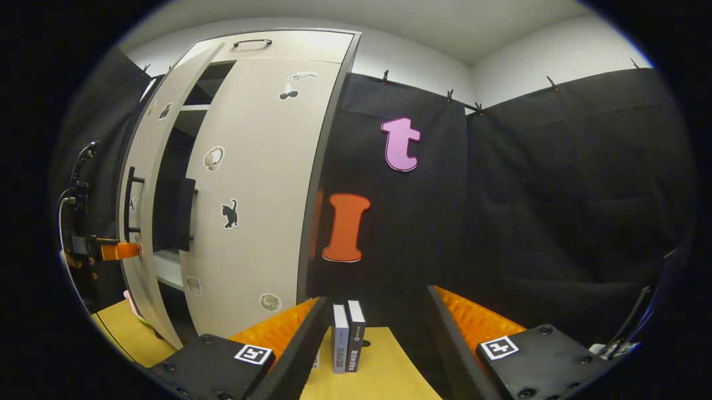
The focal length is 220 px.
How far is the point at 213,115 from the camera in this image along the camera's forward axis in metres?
0.345

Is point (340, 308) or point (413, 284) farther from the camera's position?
point (413, 284)

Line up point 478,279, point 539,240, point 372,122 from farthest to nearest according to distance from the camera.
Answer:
1. point 372,122
2. point 478,279
3. point 539,240

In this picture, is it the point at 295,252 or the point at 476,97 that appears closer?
the point at 295,252

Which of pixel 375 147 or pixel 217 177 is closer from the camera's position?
pixel 217 177

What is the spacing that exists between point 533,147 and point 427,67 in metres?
1.166

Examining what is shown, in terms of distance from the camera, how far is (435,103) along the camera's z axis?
1020 mm

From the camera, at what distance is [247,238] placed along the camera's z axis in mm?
347

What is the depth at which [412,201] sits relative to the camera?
3.029 feet

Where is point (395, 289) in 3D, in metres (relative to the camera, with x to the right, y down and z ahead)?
(0.170, 0.446, 0.869)

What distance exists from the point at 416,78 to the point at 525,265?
1.426 meters

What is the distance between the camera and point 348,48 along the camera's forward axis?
0.424 metres

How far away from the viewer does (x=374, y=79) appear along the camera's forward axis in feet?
3.340

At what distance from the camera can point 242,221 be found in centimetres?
34.7

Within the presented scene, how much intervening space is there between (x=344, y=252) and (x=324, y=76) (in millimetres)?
713

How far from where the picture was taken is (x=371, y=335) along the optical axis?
75.7cm

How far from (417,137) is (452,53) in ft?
4.815

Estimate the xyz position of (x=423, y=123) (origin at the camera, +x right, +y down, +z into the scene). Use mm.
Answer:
(333, -437, 990)

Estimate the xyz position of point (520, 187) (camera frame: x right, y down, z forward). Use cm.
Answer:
(64.4, -5.9, 67.9)

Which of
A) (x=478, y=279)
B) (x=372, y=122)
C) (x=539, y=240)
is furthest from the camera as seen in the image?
(x=372, y=122)

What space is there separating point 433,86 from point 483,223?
3.676 feet

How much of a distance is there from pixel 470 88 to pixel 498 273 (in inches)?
60.57

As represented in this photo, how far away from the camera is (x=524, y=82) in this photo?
92.3 cm
